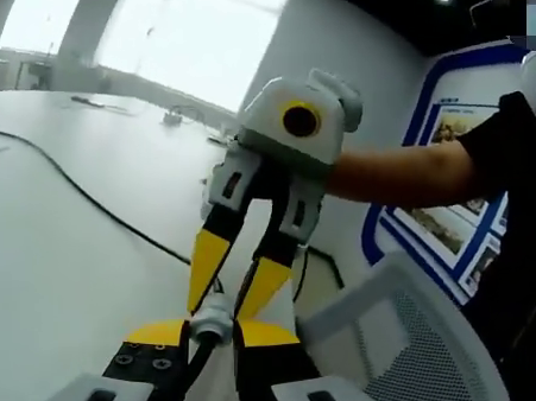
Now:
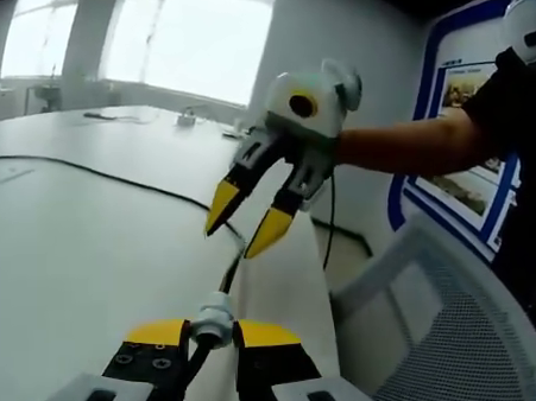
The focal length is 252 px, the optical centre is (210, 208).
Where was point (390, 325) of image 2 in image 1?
[354, 359]
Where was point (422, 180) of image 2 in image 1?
[400, 211]
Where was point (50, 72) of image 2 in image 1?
[47, 50]
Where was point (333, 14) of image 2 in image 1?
[338, 36]
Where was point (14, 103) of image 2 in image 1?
[6, 76]
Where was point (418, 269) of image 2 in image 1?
[389, 306]
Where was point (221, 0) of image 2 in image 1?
[230, 4]
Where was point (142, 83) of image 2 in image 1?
[135, 75]
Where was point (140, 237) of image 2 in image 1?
[110, 239]
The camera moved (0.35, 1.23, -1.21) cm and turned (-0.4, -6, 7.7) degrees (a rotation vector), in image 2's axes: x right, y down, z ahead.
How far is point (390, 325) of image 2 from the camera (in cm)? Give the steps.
In image 1: (354, 359)
Lens distortion: too large to triangulate
Depth by eye ≈ 20.4 cm
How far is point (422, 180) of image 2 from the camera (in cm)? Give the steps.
In image 1: (400, 211)
Lens distortion: too large to triangulate
Depth by eye ≈ 143.3 cm
